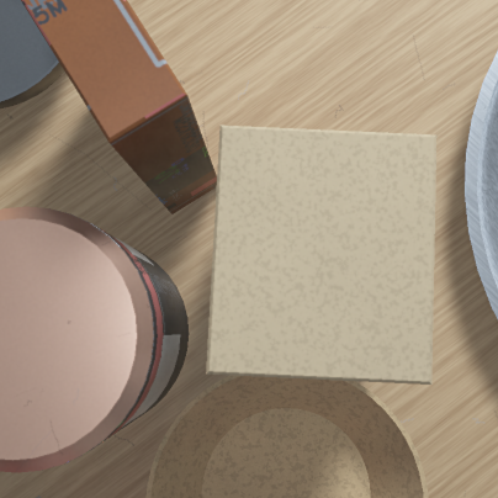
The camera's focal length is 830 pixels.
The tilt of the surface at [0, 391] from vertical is 90 degrees.
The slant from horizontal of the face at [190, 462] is 53 degrees.
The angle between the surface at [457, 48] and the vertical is 90 degrees.
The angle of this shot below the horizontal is 84 degrees.
